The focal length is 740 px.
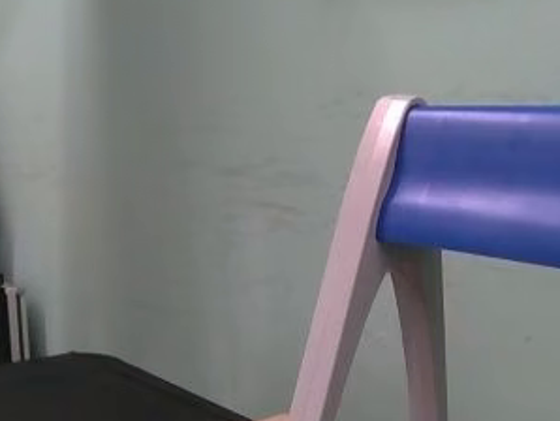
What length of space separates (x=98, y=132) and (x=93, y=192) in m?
0.120

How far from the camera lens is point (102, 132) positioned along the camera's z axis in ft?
4.702

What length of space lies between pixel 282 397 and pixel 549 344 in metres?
0.456

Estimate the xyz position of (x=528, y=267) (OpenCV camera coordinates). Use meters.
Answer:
(0.252, 0.058, 0.741)

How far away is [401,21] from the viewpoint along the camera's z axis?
87.0cm

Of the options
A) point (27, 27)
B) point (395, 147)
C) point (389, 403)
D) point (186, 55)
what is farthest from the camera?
point (27, 27)

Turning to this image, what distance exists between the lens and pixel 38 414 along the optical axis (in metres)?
0.662

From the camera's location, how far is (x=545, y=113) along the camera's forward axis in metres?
0.318

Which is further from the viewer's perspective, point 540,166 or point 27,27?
point 27,27

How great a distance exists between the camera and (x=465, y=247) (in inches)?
12.97

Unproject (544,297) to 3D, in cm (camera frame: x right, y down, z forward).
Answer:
(26.5, 8.7, 73.0)

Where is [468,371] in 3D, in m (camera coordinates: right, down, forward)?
(0.210, 0.178, 0.801)

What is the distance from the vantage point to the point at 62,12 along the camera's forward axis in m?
1.516

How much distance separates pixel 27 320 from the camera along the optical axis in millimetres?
1797

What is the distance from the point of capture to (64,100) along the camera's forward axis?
60.69 inches

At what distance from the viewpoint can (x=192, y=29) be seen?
1.187 metres

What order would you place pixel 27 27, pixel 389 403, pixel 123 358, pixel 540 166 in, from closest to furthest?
pixel 540 166 → pixel 389 403 → pixel 123 358 → pixel 27 27

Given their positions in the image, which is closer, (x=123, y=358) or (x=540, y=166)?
(x=540, y=166)

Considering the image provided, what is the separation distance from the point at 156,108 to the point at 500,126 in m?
1.005

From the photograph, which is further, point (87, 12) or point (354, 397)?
point (87, 12)

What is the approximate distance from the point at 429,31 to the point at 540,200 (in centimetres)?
56.9

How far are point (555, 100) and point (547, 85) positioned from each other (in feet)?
0.055

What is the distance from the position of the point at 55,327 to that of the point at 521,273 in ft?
3.988
